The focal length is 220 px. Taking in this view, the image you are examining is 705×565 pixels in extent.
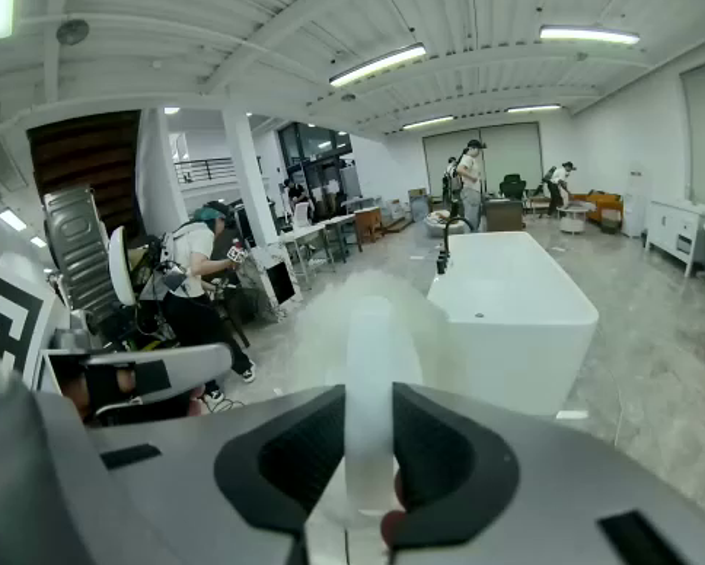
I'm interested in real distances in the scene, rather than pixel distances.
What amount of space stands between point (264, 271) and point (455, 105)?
5258 millimetres

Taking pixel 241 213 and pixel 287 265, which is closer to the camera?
pixel 287 265

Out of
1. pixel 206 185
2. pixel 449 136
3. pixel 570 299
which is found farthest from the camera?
pixel 206 185

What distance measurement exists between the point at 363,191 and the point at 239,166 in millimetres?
5355

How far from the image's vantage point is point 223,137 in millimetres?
7493

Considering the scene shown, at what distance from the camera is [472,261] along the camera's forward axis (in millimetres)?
1870

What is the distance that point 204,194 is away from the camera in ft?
24.419

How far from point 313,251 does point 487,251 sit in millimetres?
2843

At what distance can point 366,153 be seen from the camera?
21.522 ft

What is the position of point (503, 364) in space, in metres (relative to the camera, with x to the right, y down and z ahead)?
(0.620, 0.347, 0.768)

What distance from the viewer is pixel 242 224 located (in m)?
2.997

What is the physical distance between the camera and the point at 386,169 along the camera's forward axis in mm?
6460

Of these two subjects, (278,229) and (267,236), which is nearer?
(267,236)

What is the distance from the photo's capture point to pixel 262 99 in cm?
248.5

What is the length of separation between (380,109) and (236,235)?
3983mm

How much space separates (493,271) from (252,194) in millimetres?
2785

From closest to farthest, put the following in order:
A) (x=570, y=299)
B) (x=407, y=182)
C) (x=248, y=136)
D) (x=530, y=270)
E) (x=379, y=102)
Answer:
(x=570, y=299) < (x=530, y=270) < (x=248, y=136) < (x=379, y=102) < (x=407, y=182)

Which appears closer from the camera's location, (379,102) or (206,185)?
(379,102)

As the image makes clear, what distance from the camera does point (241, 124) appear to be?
2.224m

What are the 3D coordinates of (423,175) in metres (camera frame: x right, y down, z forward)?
(2.087, -3.225, 6.005)

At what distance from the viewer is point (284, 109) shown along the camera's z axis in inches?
112.34

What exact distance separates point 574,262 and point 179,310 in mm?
3915

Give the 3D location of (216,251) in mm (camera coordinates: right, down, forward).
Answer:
(-1652, -371, 2455)
